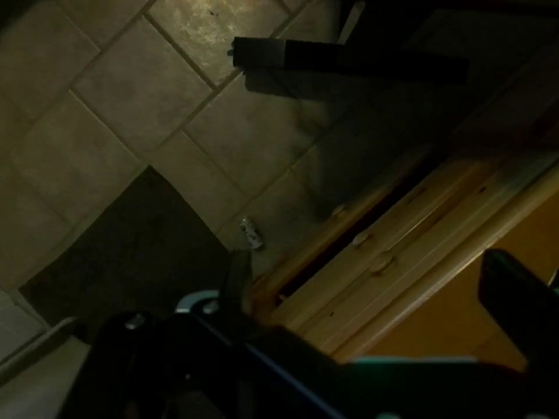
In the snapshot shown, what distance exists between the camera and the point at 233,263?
0.144 m

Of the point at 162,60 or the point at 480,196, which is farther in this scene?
the point at 162,60

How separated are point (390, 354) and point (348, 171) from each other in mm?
880

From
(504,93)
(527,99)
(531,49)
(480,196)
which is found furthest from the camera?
(531,49)

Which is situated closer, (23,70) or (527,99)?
(527,99)

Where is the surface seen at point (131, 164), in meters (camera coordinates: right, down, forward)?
(-0.445, -0.134, 1.298)

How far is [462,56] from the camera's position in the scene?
4.028 ft

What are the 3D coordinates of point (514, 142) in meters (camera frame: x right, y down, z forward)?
(0.370, -0.105, 0.669)

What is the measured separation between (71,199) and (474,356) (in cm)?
121.4

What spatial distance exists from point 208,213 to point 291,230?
261 mm

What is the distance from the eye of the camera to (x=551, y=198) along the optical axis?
17.07 inches

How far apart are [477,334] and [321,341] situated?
0.657 ft

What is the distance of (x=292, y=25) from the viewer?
1241 mm

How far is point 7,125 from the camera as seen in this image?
1.286m

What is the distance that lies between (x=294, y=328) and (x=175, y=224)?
67.6cm

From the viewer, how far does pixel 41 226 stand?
132.4 cm

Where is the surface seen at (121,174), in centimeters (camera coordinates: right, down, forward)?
(-47.8, -10.5, 130.1)

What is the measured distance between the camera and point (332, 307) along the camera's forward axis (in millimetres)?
673

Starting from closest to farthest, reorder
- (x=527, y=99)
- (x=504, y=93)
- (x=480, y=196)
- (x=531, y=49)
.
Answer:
(x=480, y=196) → (x=527, y=99) → (x=504, y=93) → (x=531, y=49)

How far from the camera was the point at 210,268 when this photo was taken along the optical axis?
4.328ft

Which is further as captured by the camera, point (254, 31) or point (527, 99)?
point (254, 31)

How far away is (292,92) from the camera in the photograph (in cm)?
126.6

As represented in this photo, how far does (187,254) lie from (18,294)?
1.805 feet
